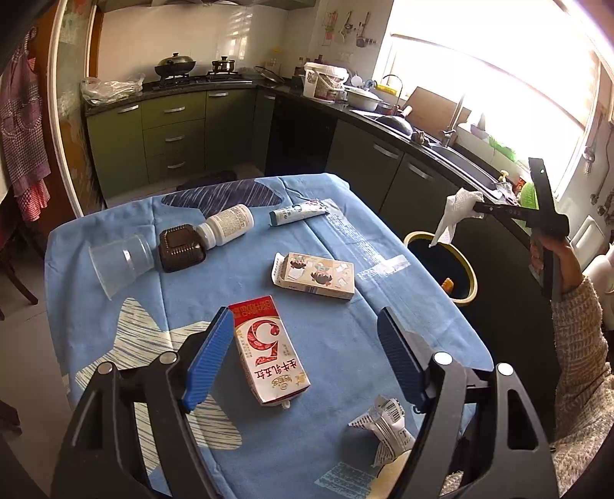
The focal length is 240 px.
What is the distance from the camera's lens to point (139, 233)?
0.321 metres

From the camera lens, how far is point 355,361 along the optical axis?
262 mm

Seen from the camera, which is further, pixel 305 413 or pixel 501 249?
pixel 501 249

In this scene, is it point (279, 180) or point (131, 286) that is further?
point (279, 180)

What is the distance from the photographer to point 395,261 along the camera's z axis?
15.83 inches

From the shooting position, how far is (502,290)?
0.634 meters

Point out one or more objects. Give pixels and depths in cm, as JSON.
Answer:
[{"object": "bench", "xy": [345, 346], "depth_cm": 27.4}, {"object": "milk carton", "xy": [269, 349], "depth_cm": 22.1}]

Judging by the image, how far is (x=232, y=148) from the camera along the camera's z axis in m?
1.714

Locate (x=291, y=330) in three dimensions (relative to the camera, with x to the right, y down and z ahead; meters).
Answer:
(-0.016, 0.097, 0.277)

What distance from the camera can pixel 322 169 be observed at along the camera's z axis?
4.054 ft

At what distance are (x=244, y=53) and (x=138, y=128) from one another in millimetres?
1205

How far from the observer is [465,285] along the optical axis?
20.06 inches

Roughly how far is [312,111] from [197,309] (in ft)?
3.957

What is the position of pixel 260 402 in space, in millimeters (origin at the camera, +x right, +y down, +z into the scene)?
(-42, 142, 186)

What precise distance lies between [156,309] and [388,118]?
121.8 centimetres

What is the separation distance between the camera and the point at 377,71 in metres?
1.229

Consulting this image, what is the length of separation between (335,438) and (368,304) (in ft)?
0.627

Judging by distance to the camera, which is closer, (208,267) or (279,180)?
(208,267)
